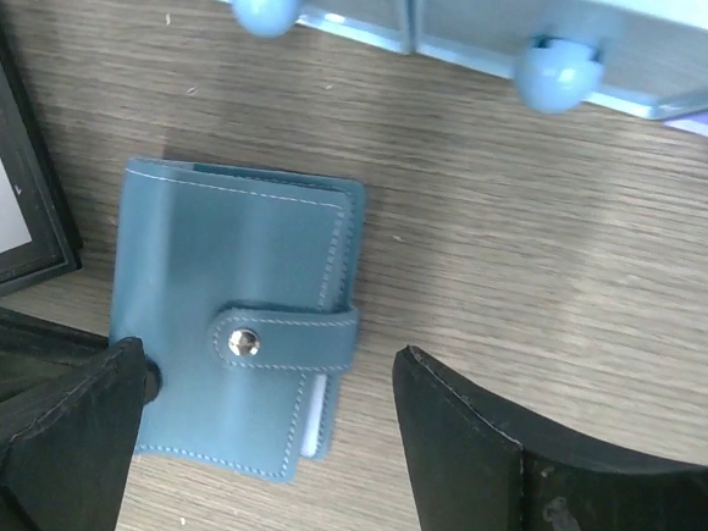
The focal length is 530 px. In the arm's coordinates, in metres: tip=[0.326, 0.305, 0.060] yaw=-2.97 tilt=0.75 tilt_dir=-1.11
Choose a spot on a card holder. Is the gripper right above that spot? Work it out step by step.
Card holder: at (238, 237)
Spot straight below the gripper: (285, 337)
Gap right in the picture ≈ -0.015 m
Gap up in the picture ≈ 0.031 m
Picture right, in the arm's axes = (cos(yaw), sin(yaw)) = (cos(-2.97), sin(-2.97)) = (-0.985, -0.171)
Picture up, in the arm's axes = (-sin(yaw), cos(yaw)) = (0.171, -0.985)
Move = gap right · picture right + gap up · picture up = -0.015 · (-0.985, -0.171) + 0.031 · (0.171, -0.985) = (0.020, -0.028) m
Target = tip + move = (0.326, 0.305) + (0.020, -0.028) = (0.346, 0.277) m
Length of the move = √(0.020² + (-0.028)²) = 0.034 m
Lined up (within 0.02 m)? 0.034 ≥ 0.02, so no
